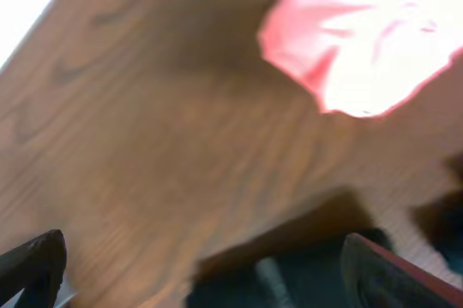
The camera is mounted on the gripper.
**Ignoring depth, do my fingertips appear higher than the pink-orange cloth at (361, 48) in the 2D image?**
No.

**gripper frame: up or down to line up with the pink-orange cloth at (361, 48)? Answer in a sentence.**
In the end effector's frame, the vertical direction toward the pink-orange cloth at (361, 48) is up.

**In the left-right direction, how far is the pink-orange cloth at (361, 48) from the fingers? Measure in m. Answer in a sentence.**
The left/right displacement of the pink-orange cloth at (361, 48) relative to the tool tip is 0.106 m to the right.

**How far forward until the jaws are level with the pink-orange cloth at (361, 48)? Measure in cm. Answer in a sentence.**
The approach-axis offset between the TCP and the pink-orange cloth at (361, 48) is 12.8 cm.

